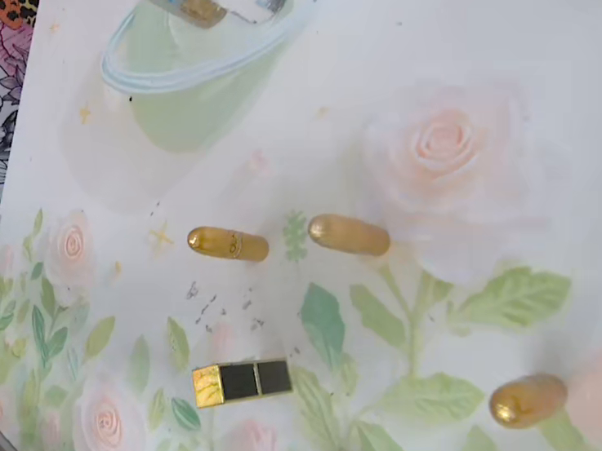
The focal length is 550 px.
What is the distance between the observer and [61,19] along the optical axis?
1.987ft

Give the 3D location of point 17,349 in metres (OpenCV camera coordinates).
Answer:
(-0.333, 0.137, 0.590)

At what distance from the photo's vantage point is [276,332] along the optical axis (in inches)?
15.85

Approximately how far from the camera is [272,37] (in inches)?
17.07

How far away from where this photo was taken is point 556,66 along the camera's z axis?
1.072ft

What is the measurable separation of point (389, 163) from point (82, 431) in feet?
1.250

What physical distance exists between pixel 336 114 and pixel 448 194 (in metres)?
0.096

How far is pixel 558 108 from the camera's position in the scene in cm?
32.4

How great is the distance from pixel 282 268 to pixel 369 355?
0.281 feet

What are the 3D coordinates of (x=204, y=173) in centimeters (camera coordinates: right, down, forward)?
(-8.5, -4.1, 45.9)

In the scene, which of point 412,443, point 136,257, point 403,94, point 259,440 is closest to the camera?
point 412,443

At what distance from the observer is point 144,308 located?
0.480 m

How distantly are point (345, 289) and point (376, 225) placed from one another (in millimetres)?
45

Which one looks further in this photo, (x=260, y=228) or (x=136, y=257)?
(x=136, y=257)

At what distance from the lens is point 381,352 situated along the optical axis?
0.360 metres

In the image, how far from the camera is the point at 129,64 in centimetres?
52.9

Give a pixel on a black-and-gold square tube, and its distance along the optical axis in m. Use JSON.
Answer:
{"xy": [239, 382], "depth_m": 0.344}

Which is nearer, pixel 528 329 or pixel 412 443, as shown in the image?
pixel 528 329
